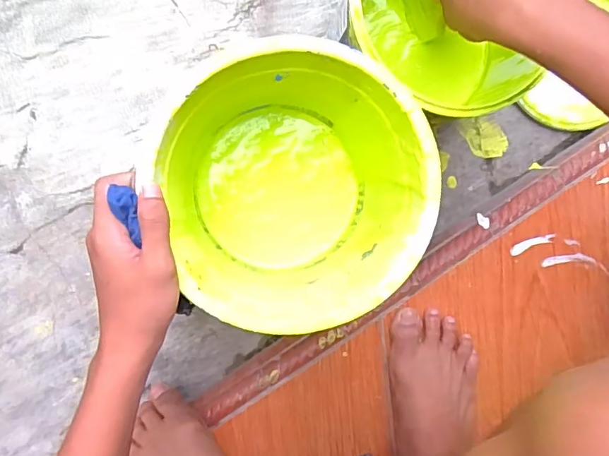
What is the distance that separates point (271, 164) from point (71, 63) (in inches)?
9.39

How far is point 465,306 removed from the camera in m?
0.55

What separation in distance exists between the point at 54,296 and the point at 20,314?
0.128ft

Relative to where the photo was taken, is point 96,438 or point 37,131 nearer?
point 96,438

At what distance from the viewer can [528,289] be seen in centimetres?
56.1

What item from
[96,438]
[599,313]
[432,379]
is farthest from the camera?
[599,313]

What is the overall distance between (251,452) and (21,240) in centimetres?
34.1

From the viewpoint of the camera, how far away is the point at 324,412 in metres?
0.55

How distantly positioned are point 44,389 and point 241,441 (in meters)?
0.23

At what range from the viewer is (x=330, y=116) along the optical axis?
20.73 inches

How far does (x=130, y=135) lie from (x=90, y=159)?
50 mm

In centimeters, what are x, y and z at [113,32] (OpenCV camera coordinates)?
(-20.6, -21.1, 53.7)

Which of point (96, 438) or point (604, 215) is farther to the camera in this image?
point (604, 215)

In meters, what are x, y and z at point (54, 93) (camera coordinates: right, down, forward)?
(-0.267, -0.144, 0.532)

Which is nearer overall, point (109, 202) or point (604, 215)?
point (109, 202)

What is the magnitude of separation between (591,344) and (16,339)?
0.65 m

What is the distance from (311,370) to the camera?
53.8cm

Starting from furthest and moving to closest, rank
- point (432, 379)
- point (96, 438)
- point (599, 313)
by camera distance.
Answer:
point (599, 313), point (432, 379), point (96, 438)

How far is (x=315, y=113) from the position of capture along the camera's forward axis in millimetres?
534

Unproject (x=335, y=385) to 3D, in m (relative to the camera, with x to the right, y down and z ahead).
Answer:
(0.034, 0.171, 0.541)

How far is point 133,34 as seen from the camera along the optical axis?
1.766 feet

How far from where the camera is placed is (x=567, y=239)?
0.56 meters
